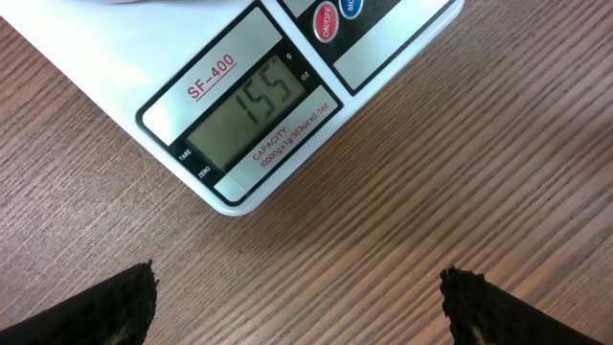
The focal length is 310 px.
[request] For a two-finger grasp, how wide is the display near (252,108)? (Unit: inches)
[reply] 0.8 inches, roughly.
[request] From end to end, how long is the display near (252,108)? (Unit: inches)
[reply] It's about 2.0 inches long.
